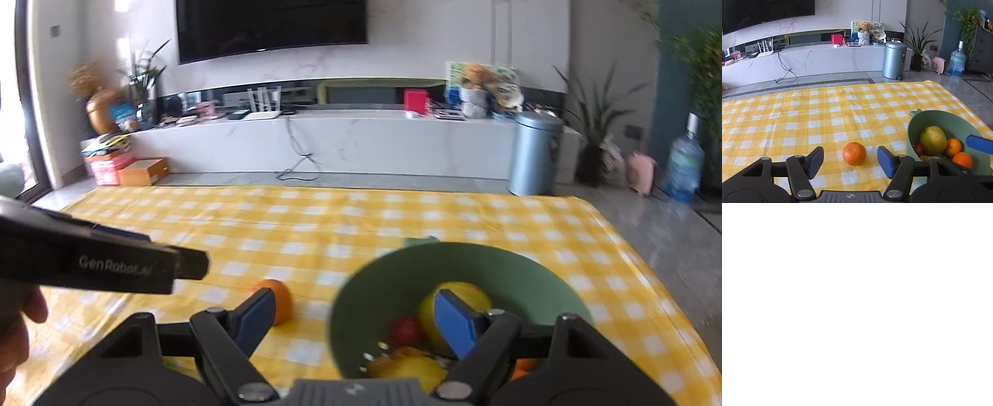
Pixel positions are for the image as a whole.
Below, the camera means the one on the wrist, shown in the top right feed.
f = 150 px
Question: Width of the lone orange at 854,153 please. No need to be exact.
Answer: 0.05 m

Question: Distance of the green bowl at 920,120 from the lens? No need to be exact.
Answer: 0.31 m

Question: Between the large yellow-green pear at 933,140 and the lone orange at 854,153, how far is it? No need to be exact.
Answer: 0.17 m

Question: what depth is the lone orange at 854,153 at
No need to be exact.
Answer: 0.28 m

